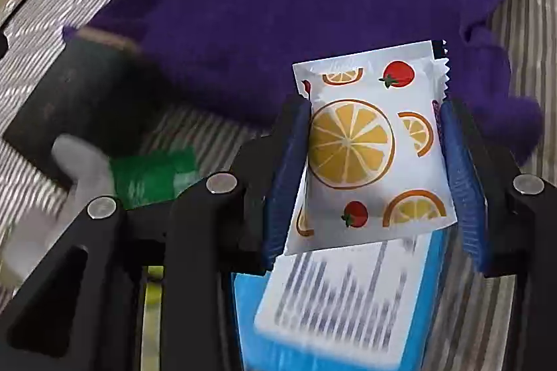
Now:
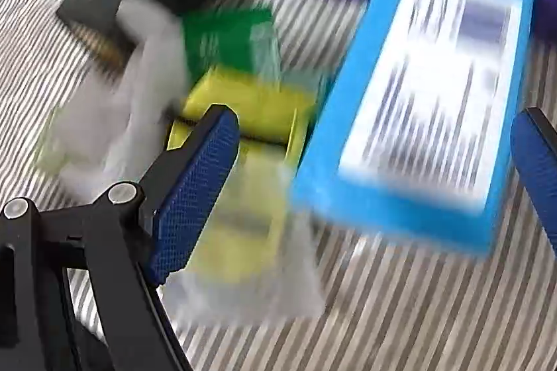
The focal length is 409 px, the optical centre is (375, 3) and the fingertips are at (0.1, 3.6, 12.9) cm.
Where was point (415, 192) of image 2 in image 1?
[329, 351]
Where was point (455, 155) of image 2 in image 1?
[368, 320]
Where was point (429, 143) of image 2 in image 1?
[340, 308]
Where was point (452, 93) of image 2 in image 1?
[364, 263]
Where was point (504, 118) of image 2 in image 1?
[422, 281]
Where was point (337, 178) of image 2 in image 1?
[254, 333]
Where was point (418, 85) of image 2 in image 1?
[329, 254]
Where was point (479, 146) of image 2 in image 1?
[393, 311]
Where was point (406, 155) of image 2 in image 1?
[317, 318]
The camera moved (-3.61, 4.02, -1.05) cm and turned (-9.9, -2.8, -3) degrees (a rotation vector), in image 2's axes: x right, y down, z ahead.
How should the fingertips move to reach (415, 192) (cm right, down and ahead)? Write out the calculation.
In image 1: (329, 351)
Lens distortion: too large to triangulate
Depth ≈ 15.5 cm
Right of the camera ≈ 1.6 cm
Down from the camera ≈ 7.8 cm
Offset = (right, down, depth) - fingertips = (1.6, 7.8, 15.5) - (0.1, 3.6, 12.9) = (1.5, 4.2, 2.6) cm
Would closing now pinch that exact spot? no
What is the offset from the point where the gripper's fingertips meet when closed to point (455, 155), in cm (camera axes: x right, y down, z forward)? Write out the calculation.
In image 1: (368, 320)
Lens distortion: too large to triangulate
Depth ≈ 16.4 cm
Right of the camera ≈ 3.4 cm
Down from the camera ≈ 6.5 cm
Offset = (right, down, depth) - fingertips = (3.4, 6.5, 16.4) - (0.1, 3.6, 12.9) = (3.3, 2.9, 3.5) cm
Would closing now pinch that exact spot? no
